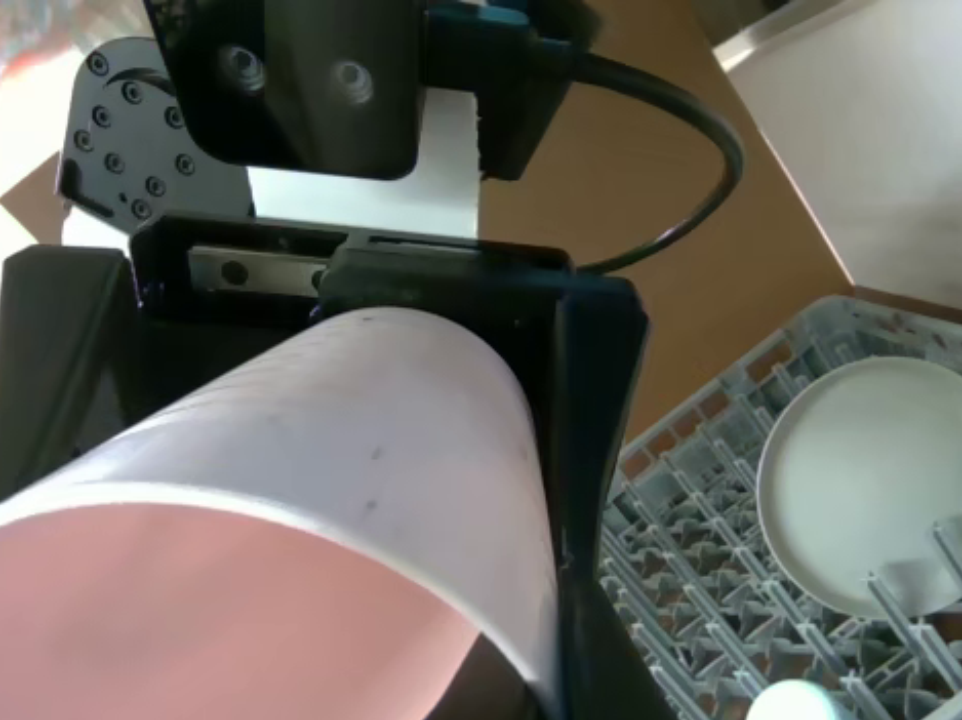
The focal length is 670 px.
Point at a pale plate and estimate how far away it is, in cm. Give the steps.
Location: (891, 448)
Endpoints: (851, 614), (918, 362)
Size in the image = sqrt((918 - 851)^2 + (614 - 362)^2) = 261 px
Physical size: about 18.5 cm
Distance = focal length * physical size / size in the image = 670 * 18.5 / 261 = 47.5 cm
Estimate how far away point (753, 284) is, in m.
0.952
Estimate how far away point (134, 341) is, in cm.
13.6
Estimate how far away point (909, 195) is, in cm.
70.8
